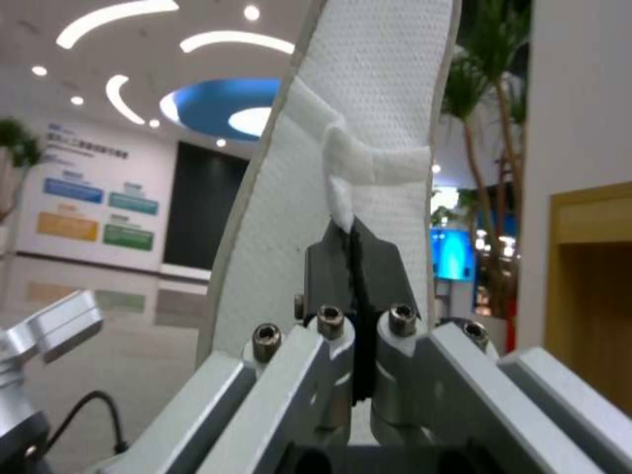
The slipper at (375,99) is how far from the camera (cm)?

It's roughly 16.6 cm from the lens.

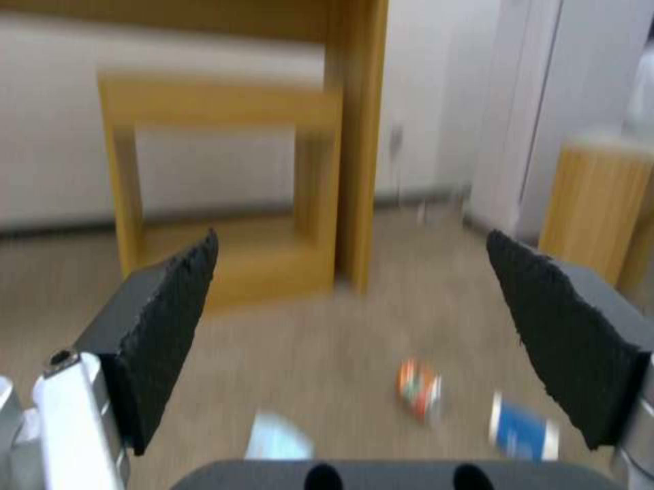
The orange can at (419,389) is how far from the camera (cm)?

It's roughly 69.0 cm from the lens.

